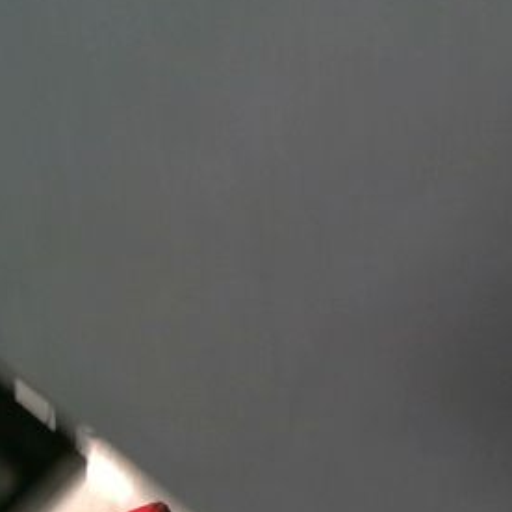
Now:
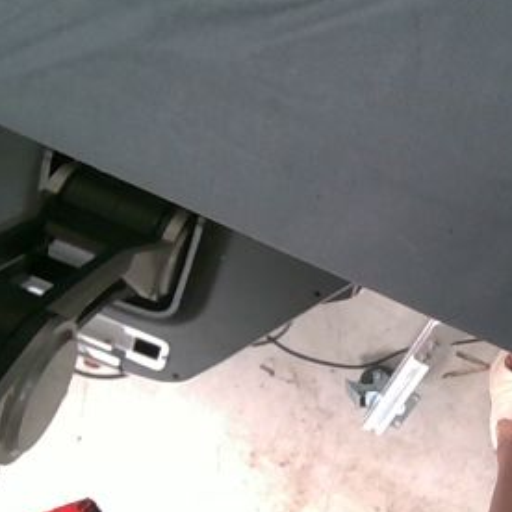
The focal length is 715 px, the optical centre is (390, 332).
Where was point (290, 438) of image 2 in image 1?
out of view
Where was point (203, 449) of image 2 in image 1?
hidden
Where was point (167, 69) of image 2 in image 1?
[247, 491]
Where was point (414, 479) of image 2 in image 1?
out of view
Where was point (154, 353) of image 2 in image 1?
hidden
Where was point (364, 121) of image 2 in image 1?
out of view
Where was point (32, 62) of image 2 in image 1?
[149, 447]
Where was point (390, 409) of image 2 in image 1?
out of view
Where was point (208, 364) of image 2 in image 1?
hidden
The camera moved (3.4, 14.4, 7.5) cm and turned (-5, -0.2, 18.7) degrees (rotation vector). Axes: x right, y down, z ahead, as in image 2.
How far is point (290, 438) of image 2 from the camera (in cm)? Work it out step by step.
Match in image 1: out of view, so can't triangulate
Depth ≈ 159.3 cm
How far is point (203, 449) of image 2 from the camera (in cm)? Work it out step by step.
Match in image 1: hidden, so can't triangulate
Depth ≈ 163.0 cm
